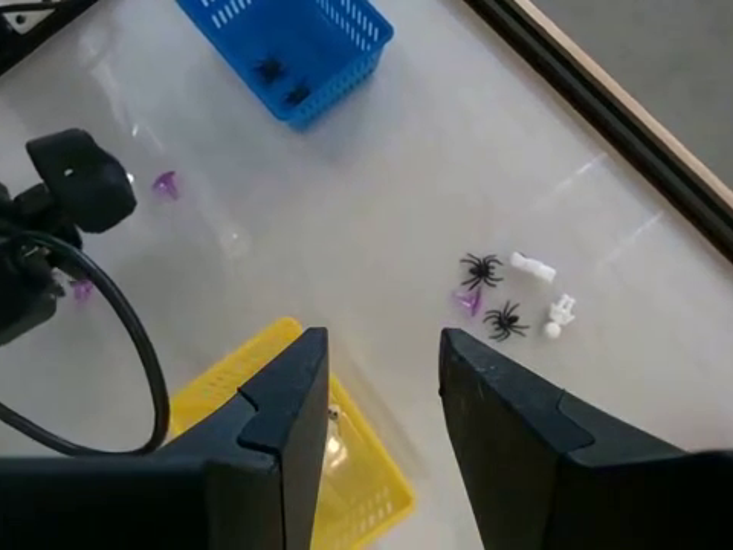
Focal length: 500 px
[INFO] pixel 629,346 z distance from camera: 382 mm
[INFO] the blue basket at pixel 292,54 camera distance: 436 mm
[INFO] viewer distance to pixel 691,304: 385 mm
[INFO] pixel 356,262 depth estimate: 405 mm
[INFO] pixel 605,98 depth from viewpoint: 403 mm
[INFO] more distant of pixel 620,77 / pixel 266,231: Pixel 620,77
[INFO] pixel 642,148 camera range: 394 mm
